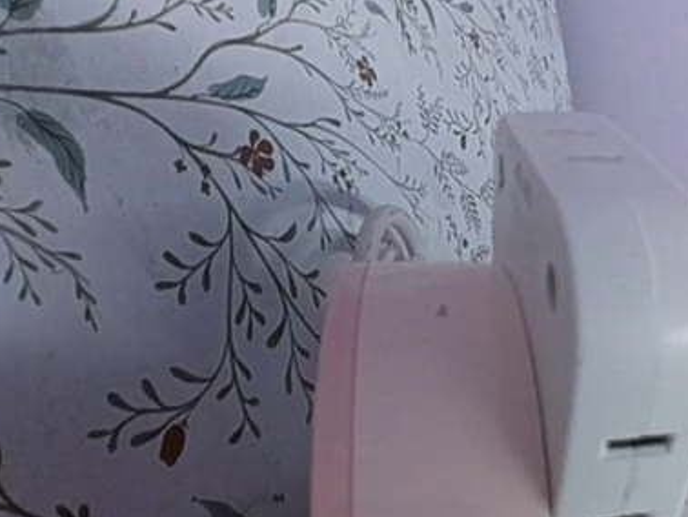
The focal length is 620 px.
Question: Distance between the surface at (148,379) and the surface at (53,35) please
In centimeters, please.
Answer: 8.6 centimeters

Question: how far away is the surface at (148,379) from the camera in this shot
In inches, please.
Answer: 5.7 inches

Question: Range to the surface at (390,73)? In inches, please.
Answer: 10.8 inches

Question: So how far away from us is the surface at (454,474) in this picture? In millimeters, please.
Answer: 65 millimeters

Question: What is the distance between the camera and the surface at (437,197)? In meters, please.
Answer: 0.300 meters

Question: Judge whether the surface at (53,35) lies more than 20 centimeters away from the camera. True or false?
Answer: false

